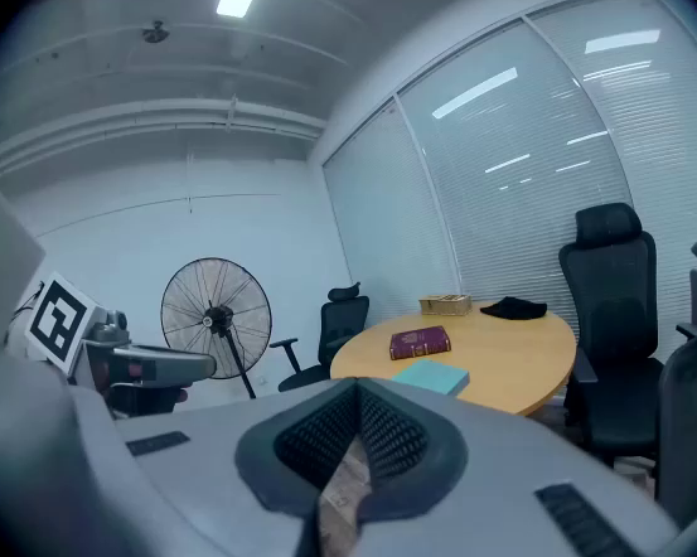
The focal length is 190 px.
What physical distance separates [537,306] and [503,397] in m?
0.512

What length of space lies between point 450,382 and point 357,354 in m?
0.460

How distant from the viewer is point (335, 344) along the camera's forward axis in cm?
101.0

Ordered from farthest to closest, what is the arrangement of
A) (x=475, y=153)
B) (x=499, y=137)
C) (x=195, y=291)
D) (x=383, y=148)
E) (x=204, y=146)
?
(x=204, y=146) > (x=383, y=148) > (x=195, y=291) > (x=475, y=153) > (x=499, y=137)

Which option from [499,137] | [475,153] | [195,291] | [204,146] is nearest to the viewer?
[499,137]

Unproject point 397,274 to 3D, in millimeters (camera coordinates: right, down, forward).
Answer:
(389, -35, 1473)

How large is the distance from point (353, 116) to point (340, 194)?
73.8cm

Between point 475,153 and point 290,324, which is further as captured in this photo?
point 290,324

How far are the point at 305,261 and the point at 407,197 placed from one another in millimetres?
1084

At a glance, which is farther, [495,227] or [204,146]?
[204,146]

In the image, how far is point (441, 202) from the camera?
42.64 inches

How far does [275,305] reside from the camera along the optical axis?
1646 mm

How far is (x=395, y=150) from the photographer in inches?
48.58

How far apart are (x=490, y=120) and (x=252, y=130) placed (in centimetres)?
190.6

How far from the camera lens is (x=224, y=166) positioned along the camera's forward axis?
5.117 feet

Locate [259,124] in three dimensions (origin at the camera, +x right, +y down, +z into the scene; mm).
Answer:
(-848, -1421, 1407)

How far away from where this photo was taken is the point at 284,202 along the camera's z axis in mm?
1806

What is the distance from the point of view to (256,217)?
1.666m

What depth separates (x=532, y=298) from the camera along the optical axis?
30.23 inches

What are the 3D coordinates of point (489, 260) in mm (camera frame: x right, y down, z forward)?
(812, -108, 933)

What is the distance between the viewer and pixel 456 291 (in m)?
1.117

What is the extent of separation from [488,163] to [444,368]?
108.2 cm

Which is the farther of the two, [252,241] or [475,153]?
[252,241]
